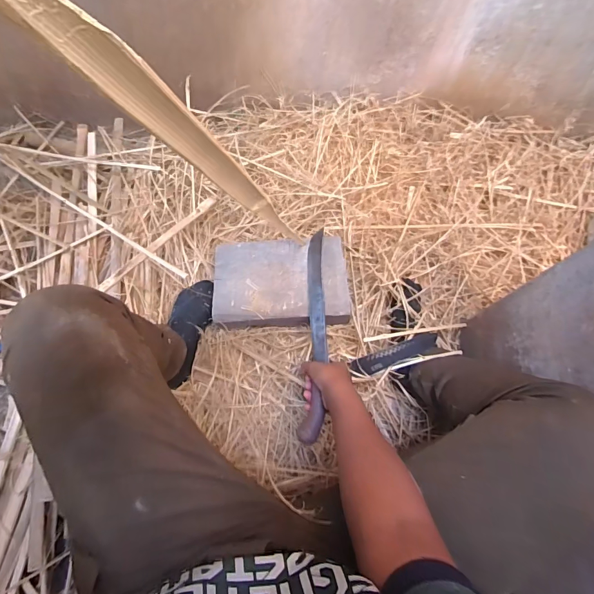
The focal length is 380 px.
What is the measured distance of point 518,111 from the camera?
3.347ft

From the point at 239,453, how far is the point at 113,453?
0.410m

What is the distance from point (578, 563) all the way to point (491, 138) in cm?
96.1

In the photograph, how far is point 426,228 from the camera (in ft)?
2.913

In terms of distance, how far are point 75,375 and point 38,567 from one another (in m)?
0.509

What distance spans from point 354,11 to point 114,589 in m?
1.026

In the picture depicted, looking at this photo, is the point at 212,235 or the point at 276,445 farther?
the point at 212,235

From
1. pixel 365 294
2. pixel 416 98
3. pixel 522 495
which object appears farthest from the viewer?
pixel 416 98

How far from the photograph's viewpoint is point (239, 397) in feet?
2.531

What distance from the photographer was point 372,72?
903mm

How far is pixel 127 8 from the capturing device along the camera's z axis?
79.6cm

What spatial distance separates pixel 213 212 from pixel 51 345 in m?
0.600

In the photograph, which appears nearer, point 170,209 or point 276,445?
point 276,445

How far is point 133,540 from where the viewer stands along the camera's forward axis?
383mm

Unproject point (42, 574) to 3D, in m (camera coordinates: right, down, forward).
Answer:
(-0.421, 0.457, 0.630)

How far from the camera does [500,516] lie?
16.21 inches

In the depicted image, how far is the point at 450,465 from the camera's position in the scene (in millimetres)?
443

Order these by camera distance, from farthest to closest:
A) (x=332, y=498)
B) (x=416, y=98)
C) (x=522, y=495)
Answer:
(x=416, y=98) > (x=332, y=498) > (x=522, y=495)

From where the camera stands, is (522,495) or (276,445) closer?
(522,495)

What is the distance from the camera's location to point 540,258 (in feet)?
3.092

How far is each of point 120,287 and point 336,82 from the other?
719 mm

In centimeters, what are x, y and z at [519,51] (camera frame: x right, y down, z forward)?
(50.8, -56.2, 85.0)

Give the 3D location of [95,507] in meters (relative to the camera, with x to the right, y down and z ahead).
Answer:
(-0.198, 0.206, 0.373)
